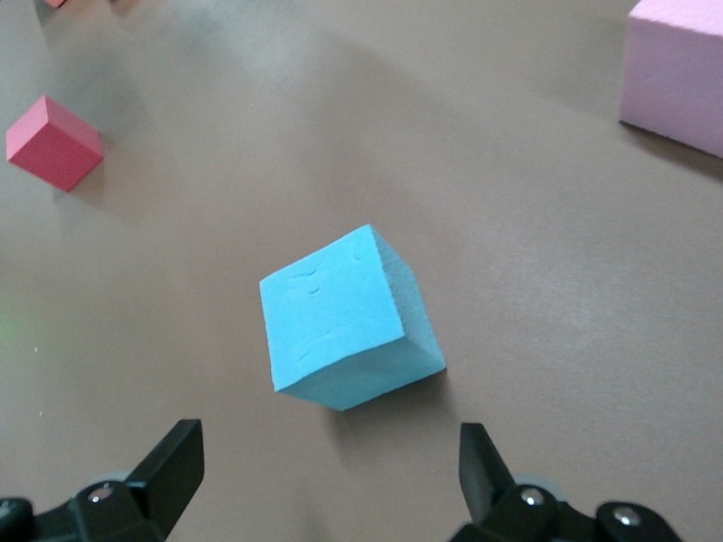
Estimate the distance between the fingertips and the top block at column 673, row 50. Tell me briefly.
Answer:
21.2cm in a straight line.
